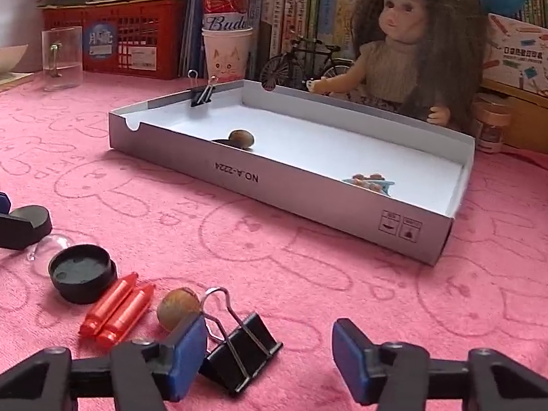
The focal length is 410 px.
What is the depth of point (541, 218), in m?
0.33
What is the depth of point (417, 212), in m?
0.24
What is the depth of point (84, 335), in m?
0.17
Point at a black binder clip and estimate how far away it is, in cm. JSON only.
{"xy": [240, 355], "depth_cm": 16.1}
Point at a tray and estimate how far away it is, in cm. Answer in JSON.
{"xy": [310, 140], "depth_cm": 42.5}
